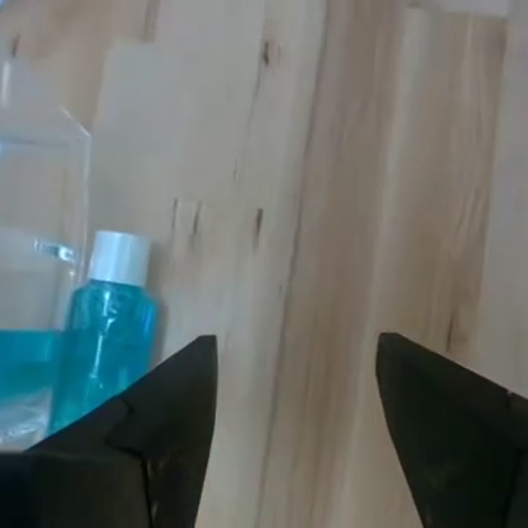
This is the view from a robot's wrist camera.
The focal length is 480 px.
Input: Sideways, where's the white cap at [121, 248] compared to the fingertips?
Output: 6.5 cm to the left.
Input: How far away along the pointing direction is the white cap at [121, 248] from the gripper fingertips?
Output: 8.1 cm.
